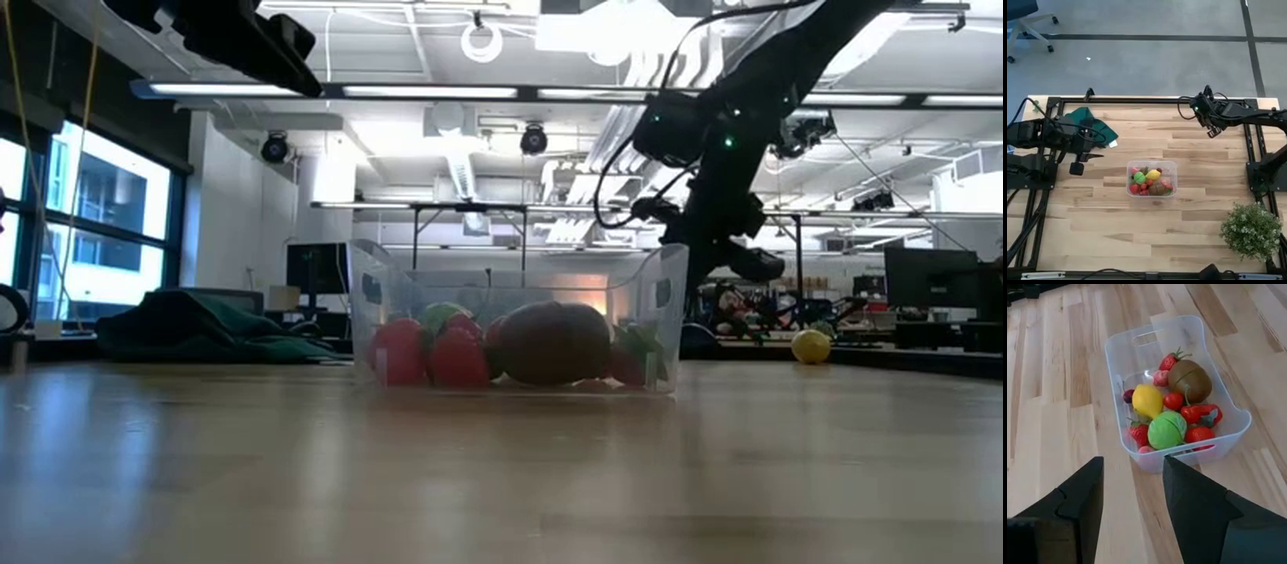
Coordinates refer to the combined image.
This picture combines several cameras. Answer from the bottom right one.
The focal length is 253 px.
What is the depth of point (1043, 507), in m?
0.063
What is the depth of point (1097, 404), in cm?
40.4
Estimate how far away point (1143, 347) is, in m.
0.401
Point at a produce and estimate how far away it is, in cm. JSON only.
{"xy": [1170, 415], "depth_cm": 31.0}
